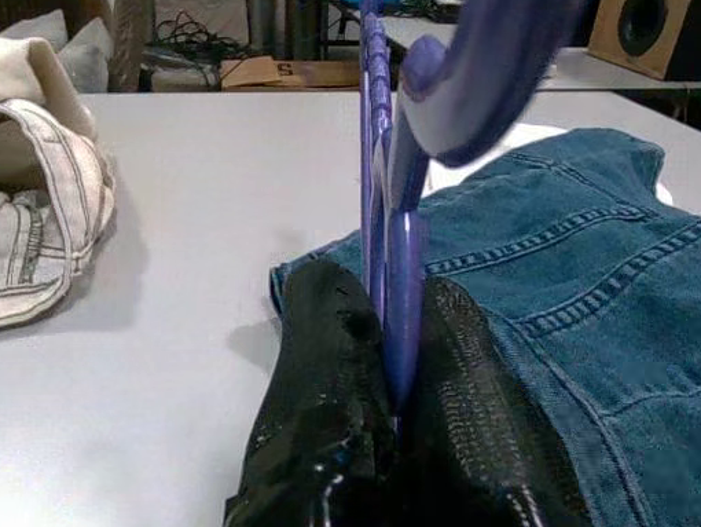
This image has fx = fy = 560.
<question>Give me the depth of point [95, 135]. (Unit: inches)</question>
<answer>approximately 16.6 in</answer>
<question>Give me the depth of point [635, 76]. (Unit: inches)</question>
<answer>approximately 36.1 in</answer>
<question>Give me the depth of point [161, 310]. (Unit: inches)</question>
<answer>approximately 12.2 in</answer>
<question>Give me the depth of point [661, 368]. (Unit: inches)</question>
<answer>approximately 8.2 in</answer>
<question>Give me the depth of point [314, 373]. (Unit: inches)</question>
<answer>approximately 2.5 in</answer>
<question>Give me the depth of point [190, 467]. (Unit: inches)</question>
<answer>approximately 8.8 in</answer>
